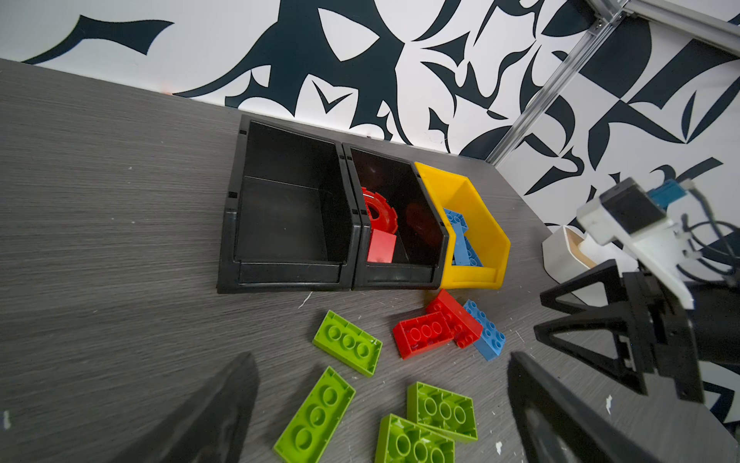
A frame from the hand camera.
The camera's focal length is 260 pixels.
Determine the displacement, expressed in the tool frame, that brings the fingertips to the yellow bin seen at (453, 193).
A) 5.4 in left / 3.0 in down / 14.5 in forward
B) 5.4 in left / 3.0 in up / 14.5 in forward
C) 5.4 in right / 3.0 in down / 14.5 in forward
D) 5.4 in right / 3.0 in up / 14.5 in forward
C
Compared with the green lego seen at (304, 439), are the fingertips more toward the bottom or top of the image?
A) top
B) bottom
A
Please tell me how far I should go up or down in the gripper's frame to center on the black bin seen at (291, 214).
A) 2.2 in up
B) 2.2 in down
B
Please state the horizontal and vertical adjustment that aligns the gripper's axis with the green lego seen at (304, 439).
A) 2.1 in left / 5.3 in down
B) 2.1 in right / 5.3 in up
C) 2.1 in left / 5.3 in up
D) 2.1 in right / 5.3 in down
A
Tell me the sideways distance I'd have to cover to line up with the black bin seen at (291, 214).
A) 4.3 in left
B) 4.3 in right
A
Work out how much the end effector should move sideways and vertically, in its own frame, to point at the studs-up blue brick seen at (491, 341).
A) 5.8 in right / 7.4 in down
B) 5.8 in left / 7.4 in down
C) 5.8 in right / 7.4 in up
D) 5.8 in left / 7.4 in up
A
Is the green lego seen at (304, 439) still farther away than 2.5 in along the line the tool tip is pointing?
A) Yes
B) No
B
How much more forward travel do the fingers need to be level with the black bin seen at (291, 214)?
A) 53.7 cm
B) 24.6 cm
B
